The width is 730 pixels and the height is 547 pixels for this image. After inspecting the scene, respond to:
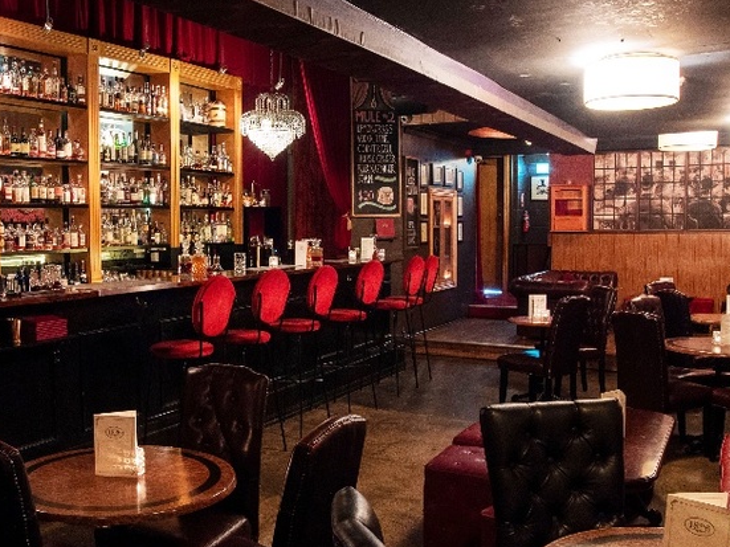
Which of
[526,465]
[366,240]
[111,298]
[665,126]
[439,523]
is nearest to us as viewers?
[526,465]

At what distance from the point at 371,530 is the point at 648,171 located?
12.4m

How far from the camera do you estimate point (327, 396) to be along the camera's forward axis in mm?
7417

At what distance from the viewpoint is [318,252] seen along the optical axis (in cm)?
766

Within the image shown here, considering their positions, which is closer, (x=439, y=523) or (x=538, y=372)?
(x=439, y=523)

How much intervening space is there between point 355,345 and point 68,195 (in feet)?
9.66

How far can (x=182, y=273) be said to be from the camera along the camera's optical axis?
6.64 metres

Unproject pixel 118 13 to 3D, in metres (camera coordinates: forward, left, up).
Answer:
(6.82, 1.96, 2.06)

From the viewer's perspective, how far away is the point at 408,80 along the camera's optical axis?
5732 millimetres

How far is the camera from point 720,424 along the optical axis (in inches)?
225

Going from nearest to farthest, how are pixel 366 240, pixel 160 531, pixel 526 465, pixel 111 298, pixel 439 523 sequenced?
1. pixel 526 465
2. pixel 160 531
3. pixel 439 523
4. pixel 111 298
5. pixel 366 240

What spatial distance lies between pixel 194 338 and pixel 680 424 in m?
3.60

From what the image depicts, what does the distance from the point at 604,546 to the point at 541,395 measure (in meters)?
5.25

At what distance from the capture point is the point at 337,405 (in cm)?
732

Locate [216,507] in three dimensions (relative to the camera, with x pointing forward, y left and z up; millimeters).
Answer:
(3348, 597, -944)

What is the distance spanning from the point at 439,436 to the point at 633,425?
2.00m

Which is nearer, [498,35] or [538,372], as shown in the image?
[498,35]

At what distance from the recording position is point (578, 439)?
2.69m

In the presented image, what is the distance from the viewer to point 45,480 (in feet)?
9.11

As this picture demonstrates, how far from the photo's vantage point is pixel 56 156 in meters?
6.65

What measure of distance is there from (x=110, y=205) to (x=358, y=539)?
20.6ft

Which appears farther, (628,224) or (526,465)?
(628,224)

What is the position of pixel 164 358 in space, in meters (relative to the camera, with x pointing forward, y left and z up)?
(5.51, 1.31, -0.56)
